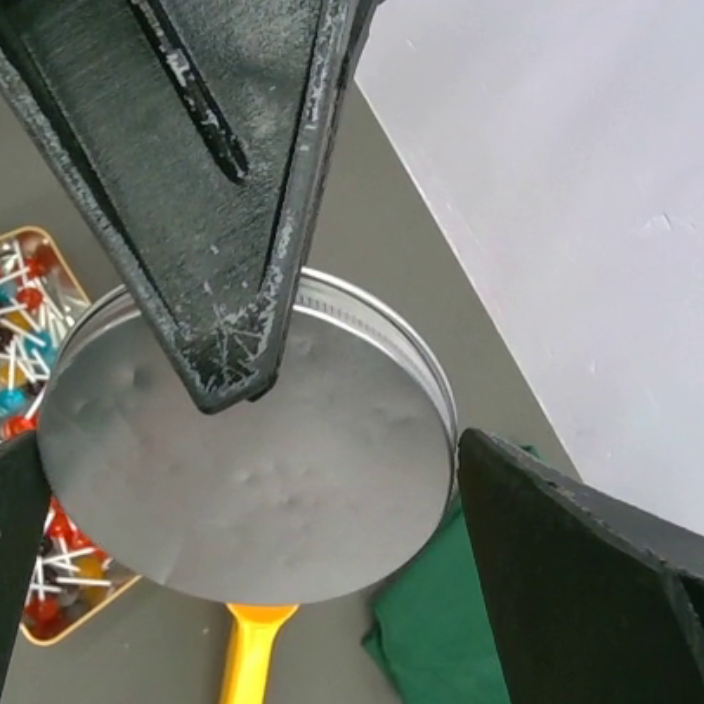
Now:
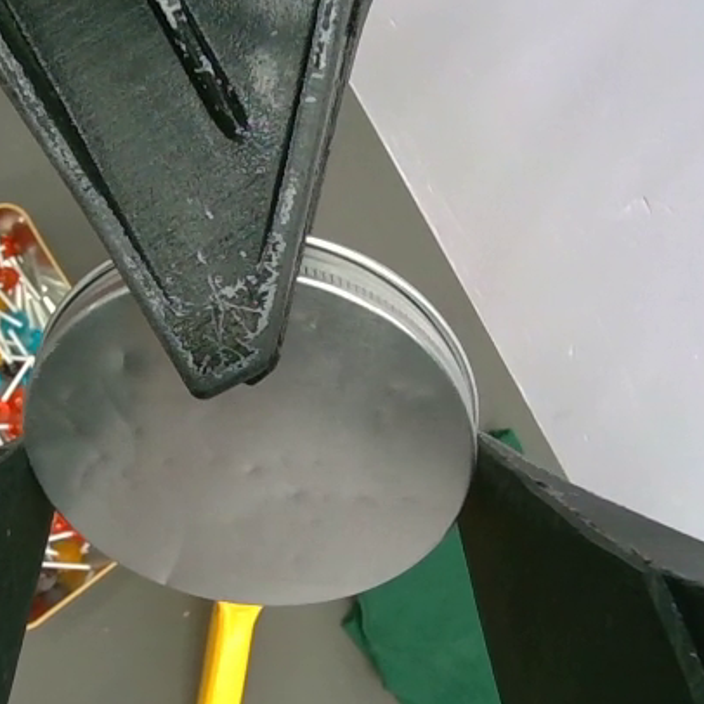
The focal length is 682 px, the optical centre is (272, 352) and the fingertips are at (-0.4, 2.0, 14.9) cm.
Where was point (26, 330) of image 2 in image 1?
[49, 349]
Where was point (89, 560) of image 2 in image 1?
[110, 576]
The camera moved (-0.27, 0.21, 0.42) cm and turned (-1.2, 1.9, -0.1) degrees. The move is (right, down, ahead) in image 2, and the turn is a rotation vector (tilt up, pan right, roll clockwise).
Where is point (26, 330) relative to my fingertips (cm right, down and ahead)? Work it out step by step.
Match in image 1: (49, 349)
Lens distortion: small
Without the rotation = (49, 349) rotated by (1.2, -1.9, 0.1) degrees = (24, 334)
Shift in y = 334 - 330 = 4 px, too small to triangulate
Depth by eye ~ 38.0 cm
Right of the camera = (x - centre x) * depth / focal length = (26 - 272) * 38.0 / 682 = -13.7 cm
Down from the camera = (y - centre y) * depth / focal length = (330 - 352) * 38.0 / 682 = -1.2 cm
From the fingertips = (right, down, depth) - fingertips = (-13.7, -1.2, 38.0) - (-0.4, 2.0, 14.9) = (-13.3, -3.2, 23.1) cm
Between the fingers? no
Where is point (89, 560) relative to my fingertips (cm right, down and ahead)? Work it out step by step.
Match in image 1: (110, 576)
Lens distortion: small
Without the rotation = (110, 576) rotated by (1.2, -1.9, 0.1) degrees = (87, 562)
Shift in x = 87 - 89 = -2 px, too small to triangulate
Depth by eye ~ 37.8 cm
Right of the camera = (x - centre x) * depth / focal length = (89 - 272) * 37.8 / 682 = -10.1 cm
Down from the camera = (y - centre y) * depth / focal length = (560 - 352) * 37.8 / 682 = 11.5 cm
From the fingertips = (right, down, depth) - fingertips = (-10.1, 11.5, 37.8) - (-0.4, 2.0, 14.9) = (-9.7, 9.5, 22.9) cm
Between the fingers? no
